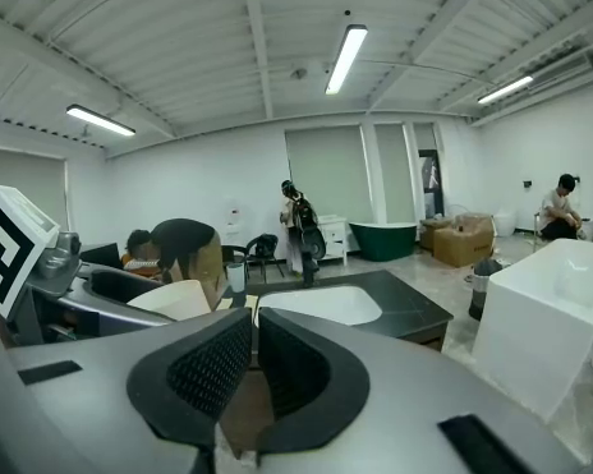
the spot at pixel (239, 92) depth value ... 2.18 metres.
the spot at pixel (143, 101) camera depth ... 1.70 metres.
greater camera distance (the spot at pixel (261, 229), the spot at pixel (271, 243)) ... The spot at pixel (261, 229).
the spot at pixel (349, 164) distance from lens ... 3.45 metres.
sensor-to-spot at pixel (367, 92) distance ... 2.74 metres.
depth at the spot at pixel (422, 86) ... 2.48 metres.
